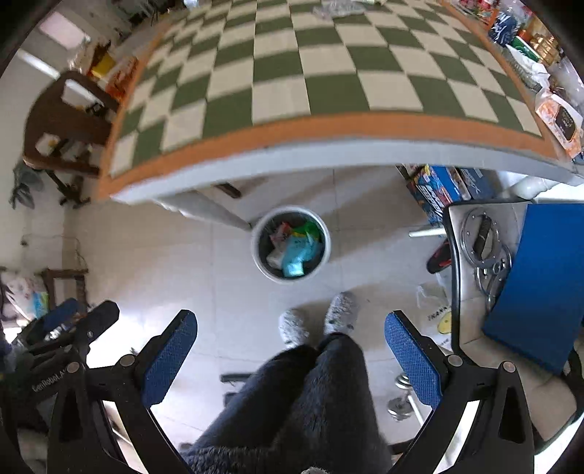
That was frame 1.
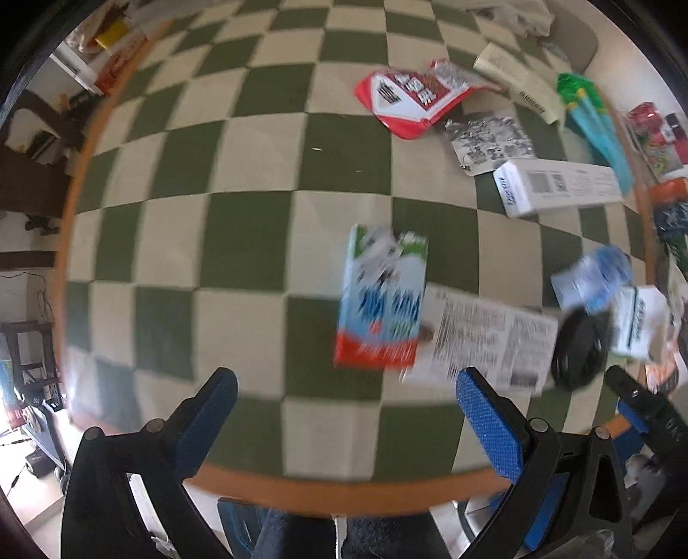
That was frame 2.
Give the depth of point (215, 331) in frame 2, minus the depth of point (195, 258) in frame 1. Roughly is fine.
-86cm
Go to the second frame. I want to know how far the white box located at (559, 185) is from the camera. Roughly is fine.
approx. 18cm
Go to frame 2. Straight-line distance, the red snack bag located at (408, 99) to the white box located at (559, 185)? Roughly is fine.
approx. 16cm
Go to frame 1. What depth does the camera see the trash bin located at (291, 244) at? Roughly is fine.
approx. 71cm
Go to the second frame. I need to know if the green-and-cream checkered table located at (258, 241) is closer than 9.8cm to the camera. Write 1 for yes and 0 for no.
0
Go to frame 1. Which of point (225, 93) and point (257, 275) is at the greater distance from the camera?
point (257, 275)
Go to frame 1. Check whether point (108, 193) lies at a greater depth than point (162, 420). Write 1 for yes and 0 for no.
0
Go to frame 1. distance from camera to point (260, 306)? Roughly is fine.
approx. 96cm
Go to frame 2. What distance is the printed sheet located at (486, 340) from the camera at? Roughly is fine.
approx. 20cm
